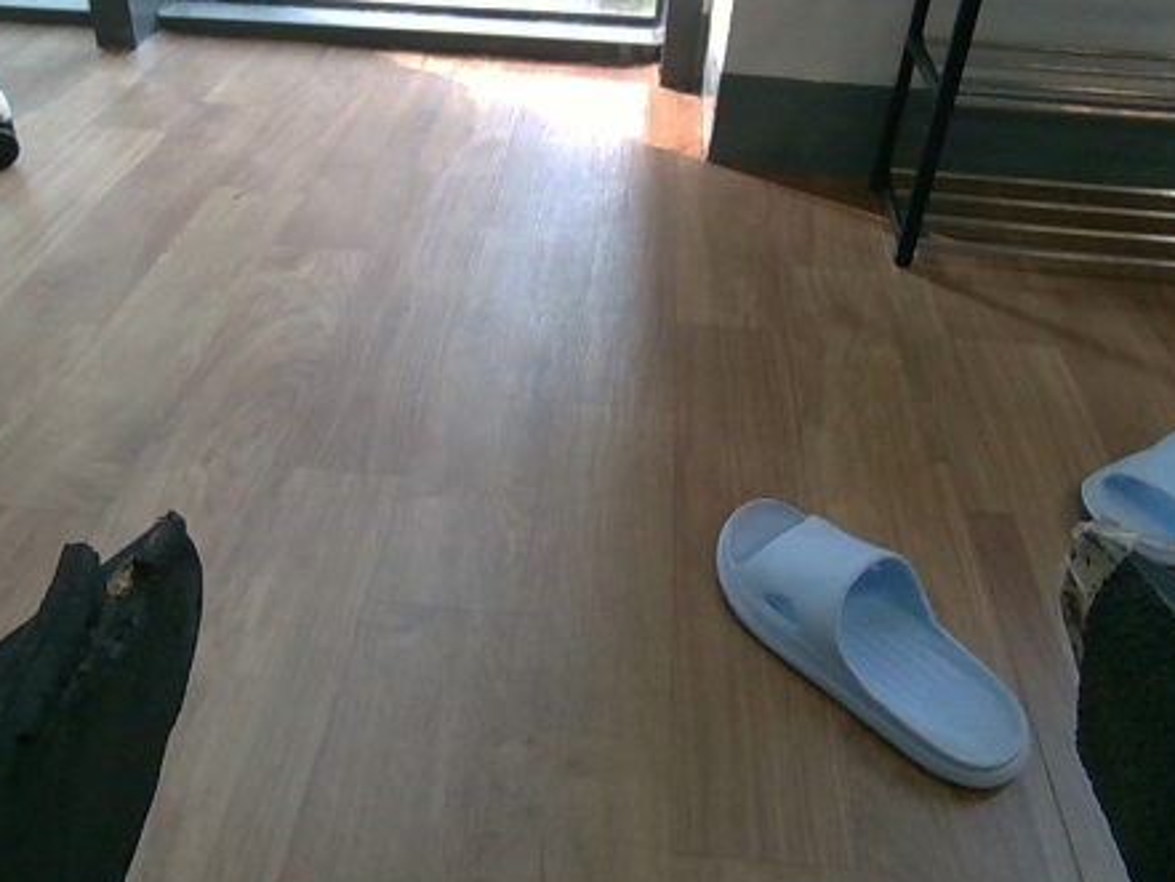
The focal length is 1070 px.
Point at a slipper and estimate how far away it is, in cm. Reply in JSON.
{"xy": [821, 595], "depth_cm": 68.6}
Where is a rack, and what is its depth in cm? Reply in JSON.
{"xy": [1171, 230], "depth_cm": 122.8}
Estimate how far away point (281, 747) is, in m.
0.644
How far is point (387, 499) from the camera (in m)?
0.819
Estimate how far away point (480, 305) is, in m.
1.051
